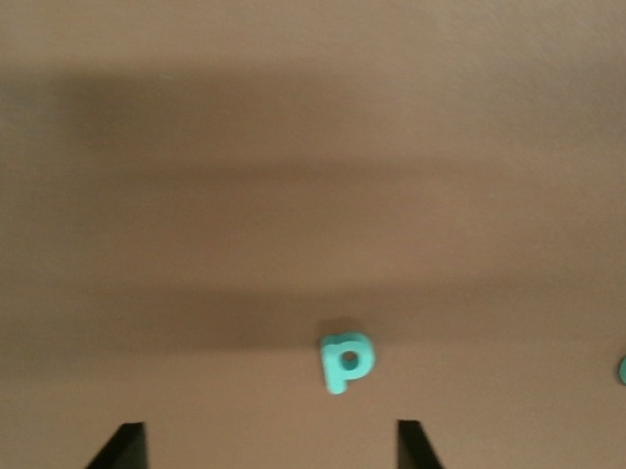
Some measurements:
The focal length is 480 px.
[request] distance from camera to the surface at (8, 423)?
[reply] 256 mm.
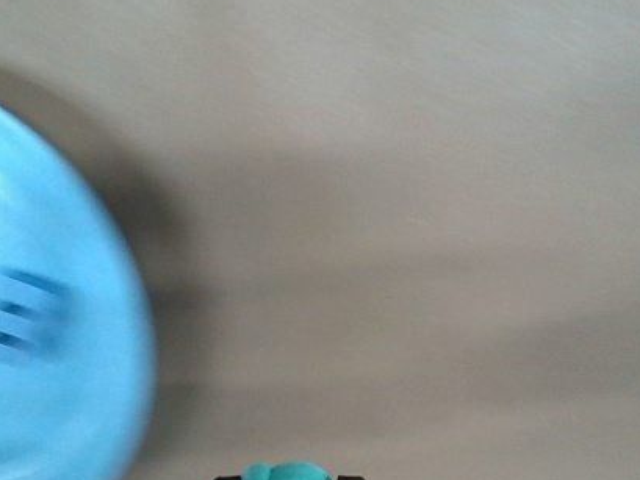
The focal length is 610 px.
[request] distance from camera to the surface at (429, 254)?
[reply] 228 mm.
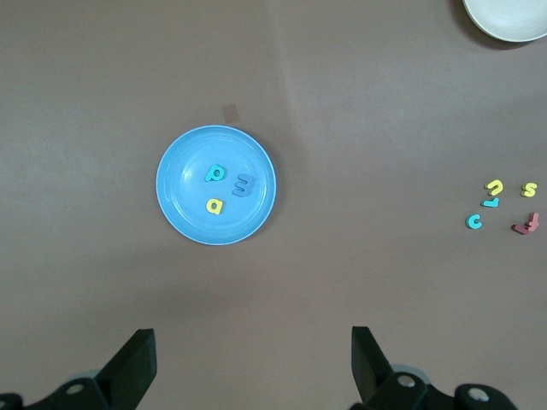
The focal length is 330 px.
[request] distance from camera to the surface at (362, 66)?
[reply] 551 mm.
